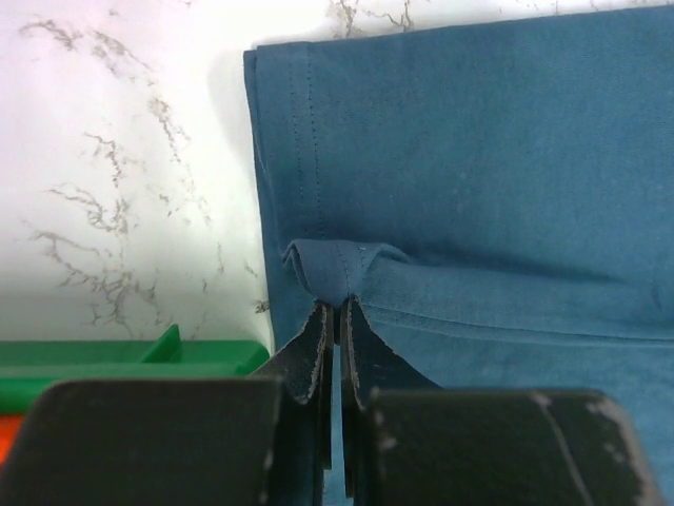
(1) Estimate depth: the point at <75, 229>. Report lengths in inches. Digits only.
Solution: 6.7
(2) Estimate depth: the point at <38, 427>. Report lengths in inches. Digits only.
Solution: 1.3
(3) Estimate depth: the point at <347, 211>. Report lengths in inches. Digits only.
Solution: 6.7
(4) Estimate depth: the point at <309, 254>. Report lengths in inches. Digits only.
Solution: 5.6
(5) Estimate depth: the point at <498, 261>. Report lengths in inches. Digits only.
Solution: 6.9
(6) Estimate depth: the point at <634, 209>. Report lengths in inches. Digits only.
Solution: 6.7
